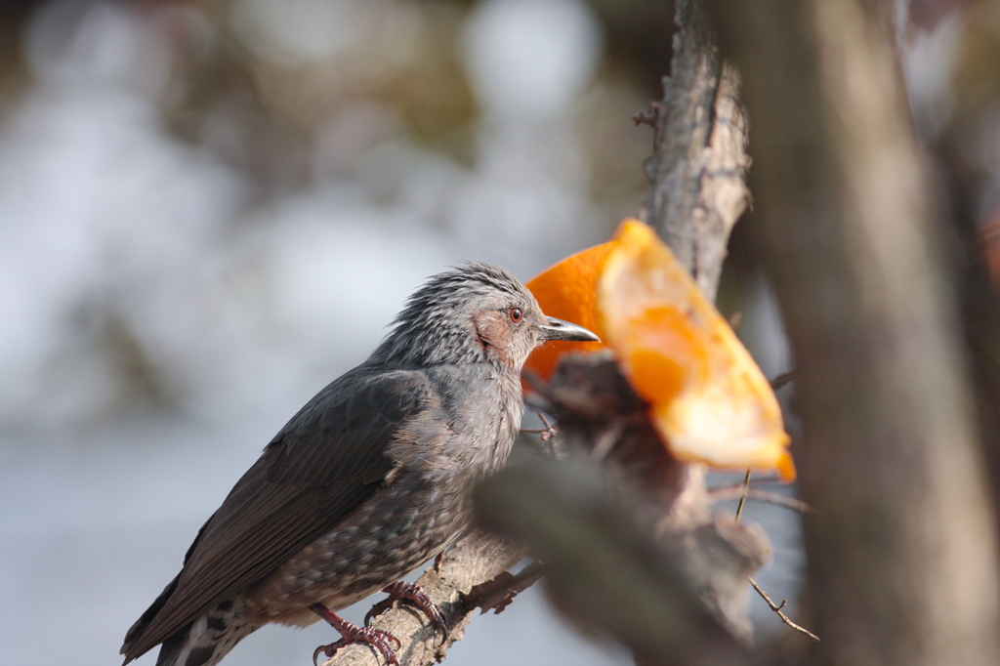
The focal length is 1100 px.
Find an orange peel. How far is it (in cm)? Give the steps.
Pixel: (670, 351)
Edge pixels: (578, 253), (788, 477)
Apparent size = sqrt((788 - 578)**2 + (477 - 253)**2) = 307 px
Real size ~ 9.0 cm
Distance = focal length * real size / apparent size = 1100 * 9.0 / 307 = 32.2 cm
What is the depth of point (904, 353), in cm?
25.0
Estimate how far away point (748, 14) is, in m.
0.251
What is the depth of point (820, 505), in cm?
25.4
